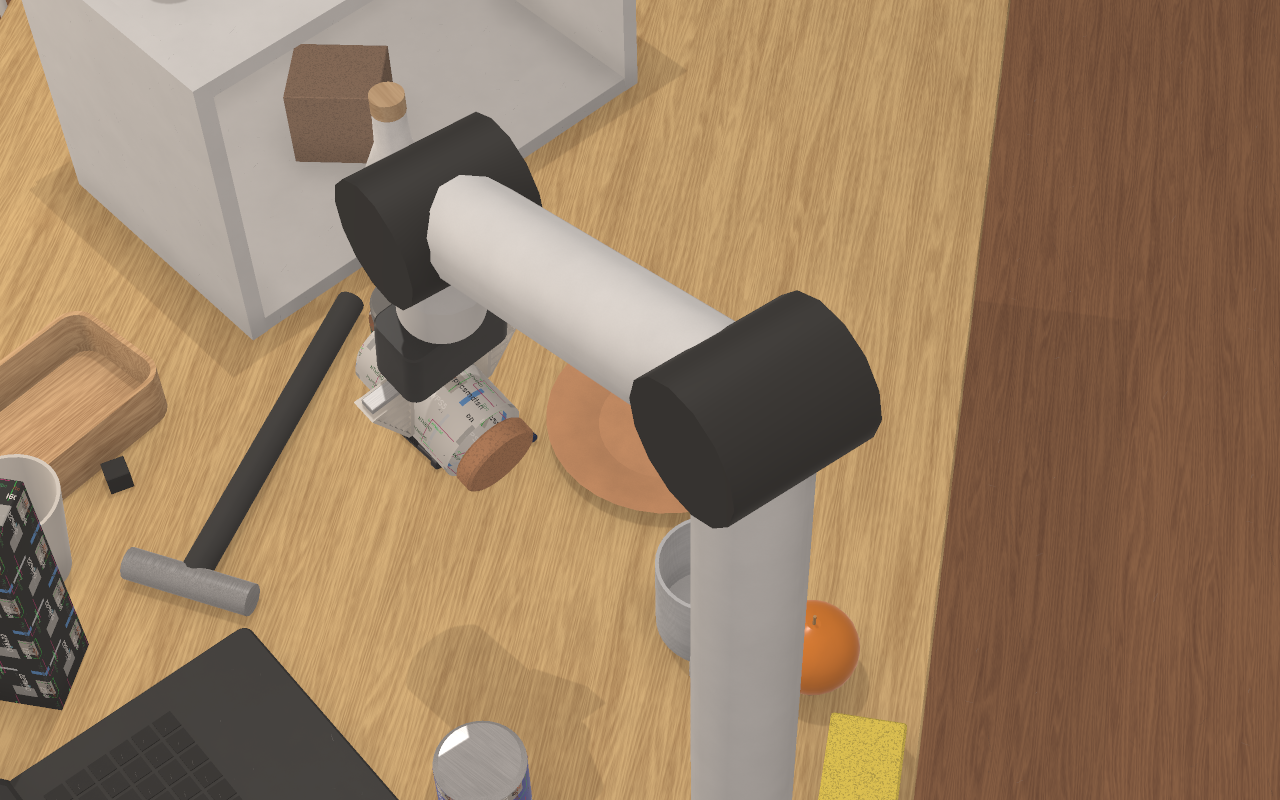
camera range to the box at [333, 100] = 6 feet
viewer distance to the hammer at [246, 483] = 6 feet
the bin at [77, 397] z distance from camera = 6 feet
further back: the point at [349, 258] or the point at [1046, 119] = the point at [1046, 119]
